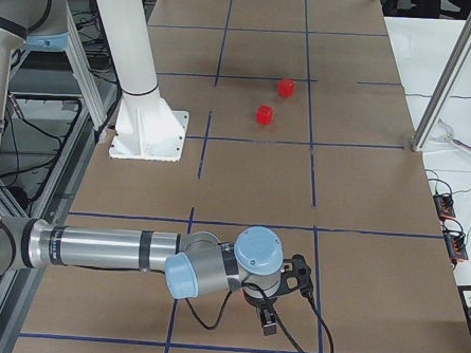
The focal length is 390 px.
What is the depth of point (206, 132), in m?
1.502
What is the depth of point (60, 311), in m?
1.079
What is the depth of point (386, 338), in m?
1.035
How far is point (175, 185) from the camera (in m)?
1.346
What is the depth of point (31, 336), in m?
1.036
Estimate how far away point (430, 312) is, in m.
1.080
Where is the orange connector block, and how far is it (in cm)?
(444, 201), 138.7 cm
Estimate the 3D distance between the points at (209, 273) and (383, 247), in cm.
75.3
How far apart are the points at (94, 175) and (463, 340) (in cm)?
124.5
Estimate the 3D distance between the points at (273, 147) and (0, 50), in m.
1.020
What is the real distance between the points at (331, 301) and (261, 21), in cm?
157.6
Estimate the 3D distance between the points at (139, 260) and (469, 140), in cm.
152.3
